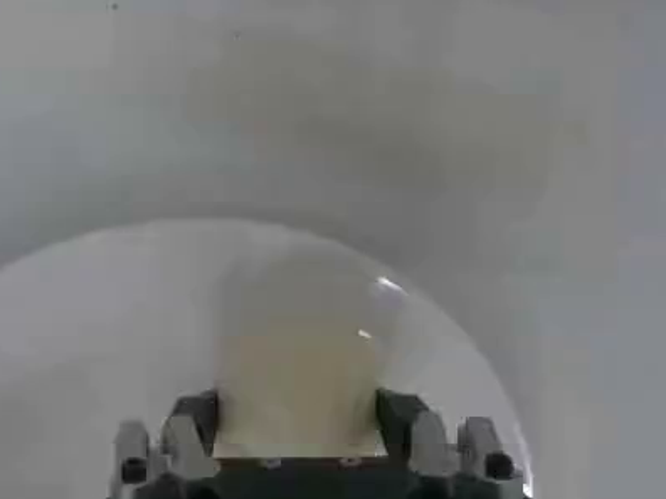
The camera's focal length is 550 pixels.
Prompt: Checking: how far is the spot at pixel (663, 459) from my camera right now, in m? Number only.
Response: 0.319

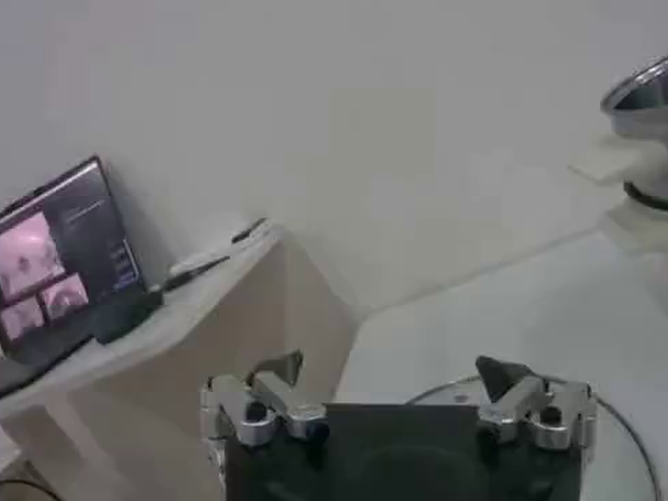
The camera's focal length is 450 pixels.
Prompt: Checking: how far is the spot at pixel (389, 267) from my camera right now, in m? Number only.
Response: 0.749

